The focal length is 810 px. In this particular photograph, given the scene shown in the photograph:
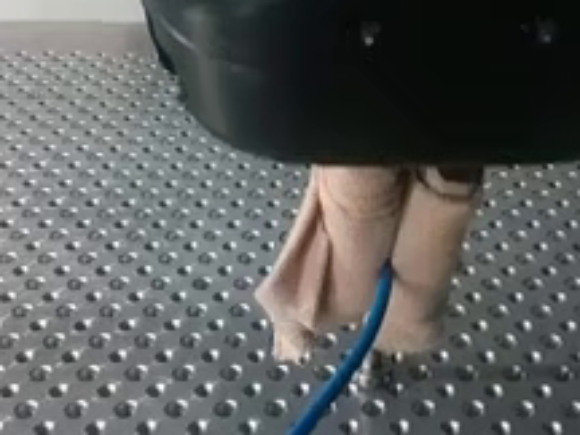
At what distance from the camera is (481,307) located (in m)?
0.375

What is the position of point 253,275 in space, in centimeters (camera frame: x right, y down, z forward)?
(-1.8, 2.8, 40.0)

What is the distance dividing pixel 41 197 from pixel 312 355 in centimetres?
19.9

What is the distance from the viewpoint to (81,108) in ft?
1.817

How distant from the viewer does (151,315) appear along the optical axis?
15.14 inches

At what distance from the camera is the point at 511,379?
1.131ft

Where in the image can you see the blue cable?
(318, 409)

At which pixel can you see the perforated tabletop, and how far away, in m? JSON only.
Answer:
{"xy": [28, 296], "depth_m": 0.394}

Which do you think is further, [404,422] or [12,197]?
[12,197]

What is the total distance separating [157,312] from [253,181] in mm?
116

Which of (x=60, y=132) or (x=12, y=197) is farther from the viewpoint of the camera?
(x=60, y=132)

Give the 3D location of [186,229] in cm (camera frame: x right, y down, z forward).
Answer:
(-5.5, 0.6, 43.6)

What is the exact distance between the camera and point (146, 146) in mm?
511

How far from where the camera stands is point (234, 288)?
0.393m

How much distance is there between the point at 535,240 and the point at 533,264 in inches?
0.80

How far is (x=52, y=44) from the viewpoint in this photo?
64.3cm

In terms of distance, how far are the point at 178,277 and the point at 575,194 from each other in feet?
0.741

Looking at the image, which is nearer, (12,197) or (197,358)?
(197,358)

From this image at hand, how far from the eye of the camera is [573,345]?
0.352 metres
